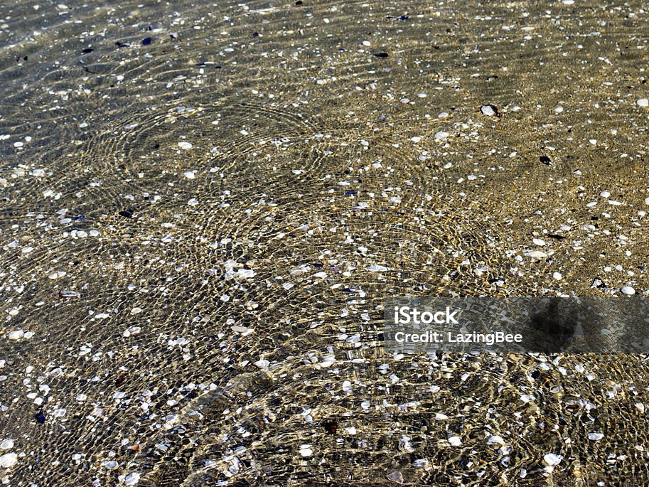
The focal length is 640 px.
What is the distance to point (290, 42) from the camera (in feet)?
21.6

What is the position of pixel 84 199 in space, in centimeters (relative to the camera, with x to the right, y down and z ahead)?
(-181, -33, 476)

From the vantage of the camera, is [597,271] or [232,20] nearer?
[597,271]

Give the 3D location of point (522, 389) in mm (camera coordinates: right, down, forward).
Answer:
(1053, 778, 3401)

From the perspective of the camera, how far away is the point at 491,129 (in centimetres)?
525

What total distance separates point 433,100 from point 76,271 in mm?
3302

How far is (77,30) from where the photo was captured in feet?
22.8

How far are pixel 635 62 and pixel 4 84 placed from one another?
6.03 metres

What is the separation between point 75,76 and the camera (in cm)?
615

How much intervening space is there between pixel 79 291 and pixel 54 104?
2.50 m

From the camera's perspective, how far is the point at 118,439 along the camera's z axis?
10.6ft

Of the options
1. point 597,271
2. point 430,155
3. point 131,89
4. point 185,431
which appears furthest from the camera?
point 131,89

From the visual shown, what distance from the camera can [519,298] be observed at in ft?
12.8

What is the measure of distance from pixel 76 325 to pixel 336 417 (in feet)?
5.63

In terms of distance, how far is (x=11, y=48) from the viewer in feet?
21.9

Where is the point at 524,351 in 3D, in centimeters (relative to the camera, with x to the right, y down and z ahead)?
(113, 61, 362)

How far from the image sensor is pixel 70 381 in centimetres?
353

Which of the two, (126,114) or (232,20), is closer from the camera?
(126,114)

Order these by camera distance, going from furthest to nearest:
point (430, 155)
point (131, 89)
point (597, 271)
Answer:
point (131, 89)
point (430, 155)
point (597, 271)

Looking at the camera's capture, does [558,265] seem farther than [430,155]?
No

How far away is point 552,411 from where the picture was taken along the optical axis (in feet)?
10.8

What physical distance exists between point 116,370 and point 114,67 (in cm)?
374

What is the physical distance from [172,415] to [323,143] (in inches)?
105
